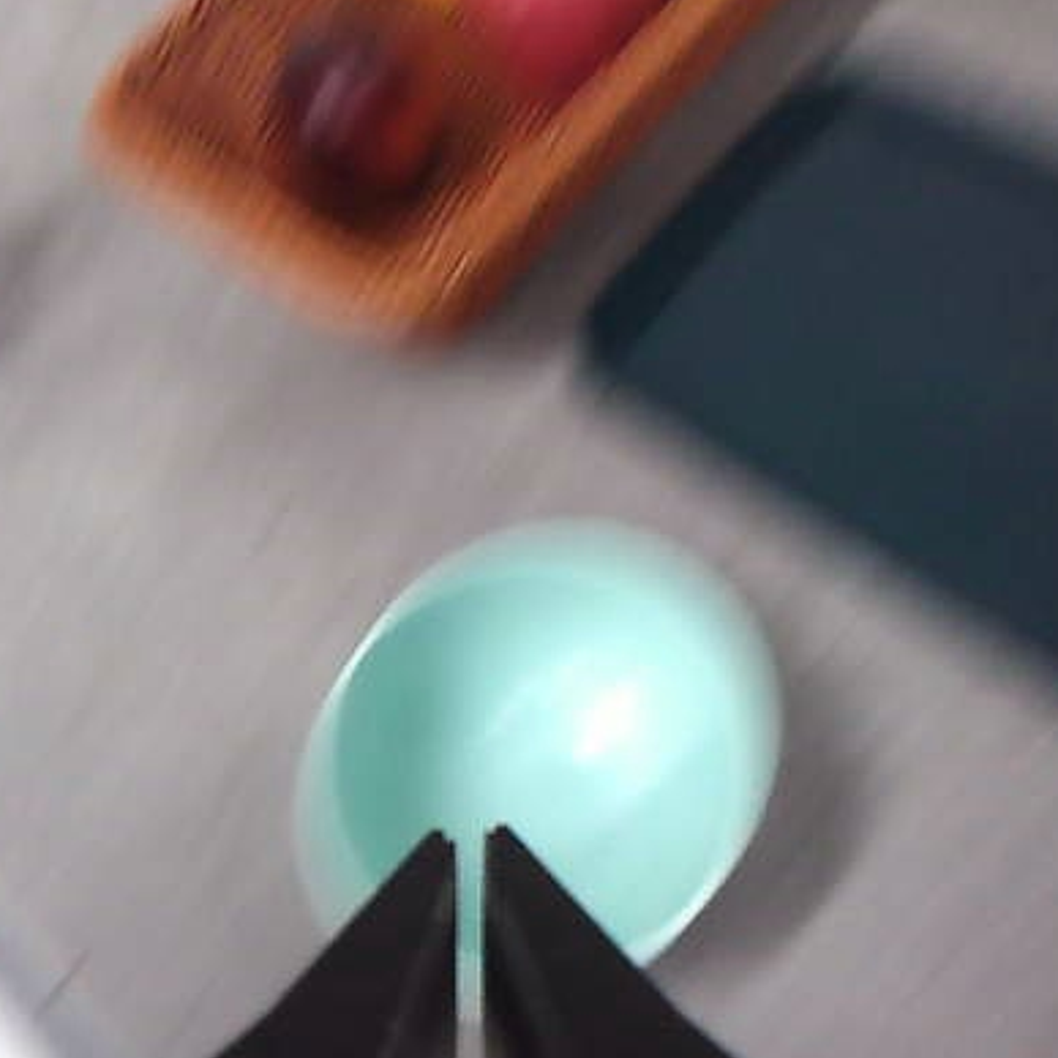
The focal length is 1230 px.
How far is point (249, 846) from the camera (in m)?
0.389
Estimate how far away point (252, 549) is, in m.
0.442
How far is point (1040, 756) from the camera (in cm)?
34.2
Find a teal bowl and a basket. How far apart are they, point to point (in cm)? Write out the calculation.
Teal bowl: at (565, 685), depth ≈ 37.1 cm
Basket: at (184, 129), depth ≈ 50.0 cm
Difference across the image ≈ 25.8 cm
Depth difference = 50.0 - 37.1 = 12.9 cm
Total distance = sqrt(difference across the image^2 + depth difference^2) = sqrt(25.8^2 + 12.9^2) = 28.8 cm
